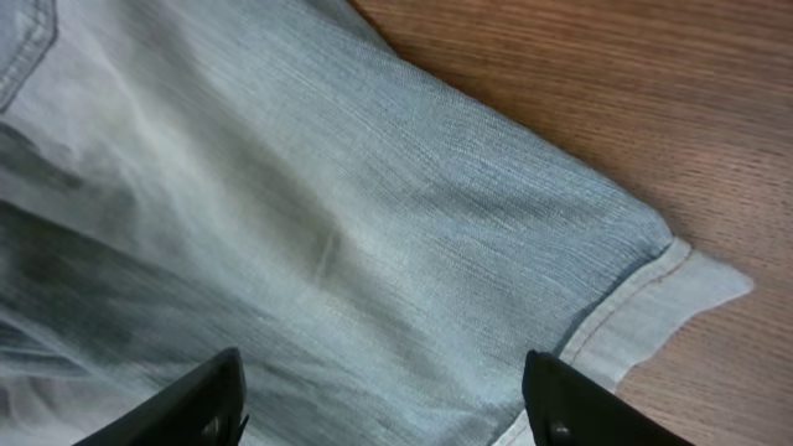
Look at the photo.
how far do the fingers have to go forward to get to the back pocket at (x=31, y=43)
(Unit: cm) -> The approach depth from the fingertips to the back pocket at (x=31, y=43) is about 14 centimeters.
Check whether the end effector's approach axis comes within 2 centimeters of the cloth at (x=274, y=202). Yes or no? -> No
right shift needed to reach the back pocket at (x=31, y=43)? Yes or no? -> No
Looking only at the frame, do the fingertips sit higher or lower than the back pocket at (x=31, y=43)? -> In the frame, the fingertips appear lower than the back pocket at (x=31, y=43).
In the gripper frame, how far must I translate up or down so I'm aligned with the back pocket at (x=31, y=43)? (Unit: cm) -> The up/down offset of the back pocket at (x=31, y=43) from the tool axis, in the end effector's frame, is 7 centimeters up.
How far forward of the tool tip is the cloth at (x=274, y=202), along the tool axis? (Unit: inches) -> Projected onto the approach axis, the distance from the fingertips to the cloth at (x=274, y=202) comes to 4 inches.
